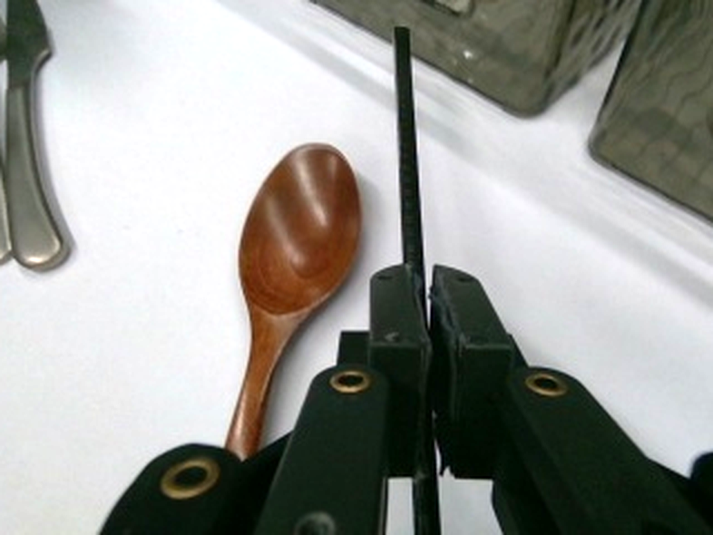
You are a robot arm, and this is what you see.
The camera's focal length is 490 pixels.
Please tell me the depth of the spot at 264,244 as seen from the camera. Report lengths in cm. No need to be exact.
17
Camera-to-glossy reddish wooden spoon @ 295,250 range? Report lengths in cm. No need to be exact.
16
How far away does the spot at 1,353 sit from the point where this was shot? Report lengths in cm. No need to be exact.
17
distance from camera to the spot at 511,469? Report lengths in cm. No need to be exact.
7
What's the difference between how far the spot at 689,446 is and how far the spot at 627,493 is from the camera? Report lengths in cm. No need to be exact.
8
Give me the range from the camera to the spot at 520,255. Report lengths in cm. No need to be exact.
17
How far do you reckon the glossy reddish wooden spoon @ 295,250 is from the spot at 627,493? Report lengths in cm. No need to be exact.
13
